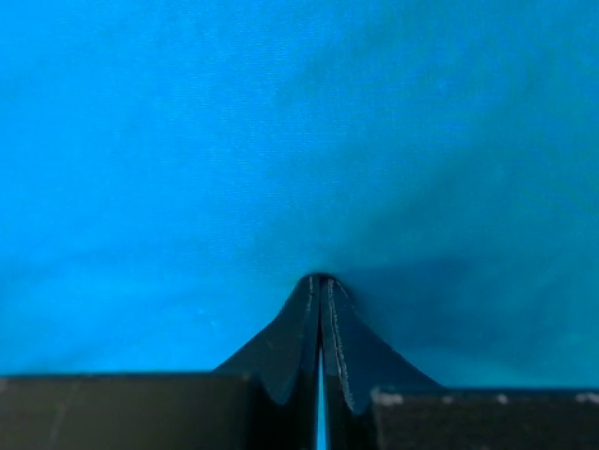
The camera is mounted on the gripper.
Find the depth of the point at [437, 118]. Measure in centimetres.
The depth is 12.1 cm.

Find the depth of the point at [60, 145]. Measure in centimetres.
The depth is 17.0 cm.

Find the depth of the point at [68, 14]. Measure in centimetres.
The depth is 14.9 cm.

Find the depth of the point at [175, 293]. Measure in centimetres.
The depth is 17.5 cm.

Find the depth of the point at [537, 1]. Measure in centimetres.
The depth is 10.4 cm.

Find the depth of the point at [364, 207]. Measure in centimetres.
The depth is 13.7 cm.

